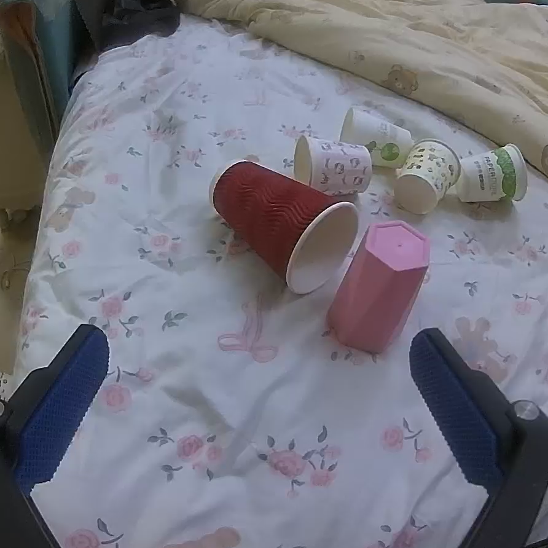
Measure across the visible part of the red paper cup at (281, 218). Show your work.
True span ≈ 7.0 cm
Edges: (252, 248), (312, 188)
Span in the image = √((312 - 252)² + (248 - 188)²) = 85 px
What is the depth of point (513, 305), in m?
0.314
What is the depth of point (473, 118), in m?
0.506
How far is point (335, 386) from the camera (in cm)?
26.5
